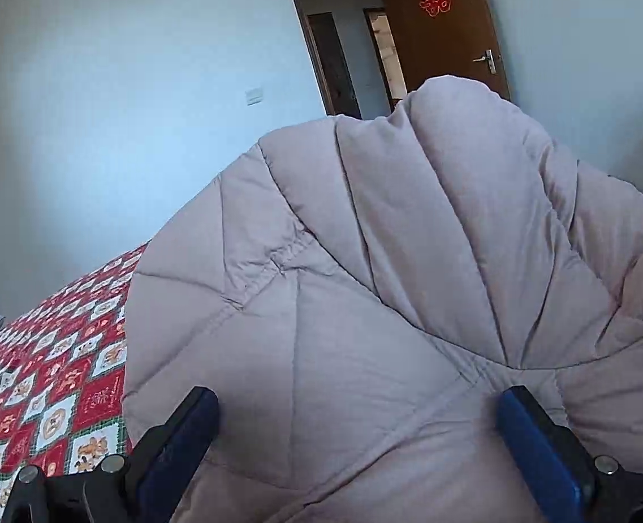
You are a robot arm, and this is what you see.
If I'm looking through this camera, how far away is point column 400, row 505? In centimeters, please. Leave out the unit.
7

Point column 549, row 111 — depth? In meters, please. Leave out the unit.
1.53

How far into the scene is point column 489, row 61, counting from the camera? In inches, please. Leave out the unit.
65

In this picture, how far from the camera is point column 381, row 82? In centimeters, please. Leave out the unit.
387

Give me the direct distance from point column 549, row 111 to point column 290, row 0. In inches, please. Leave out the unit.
69

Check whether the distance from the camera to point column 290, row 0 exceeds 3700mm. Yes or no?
no

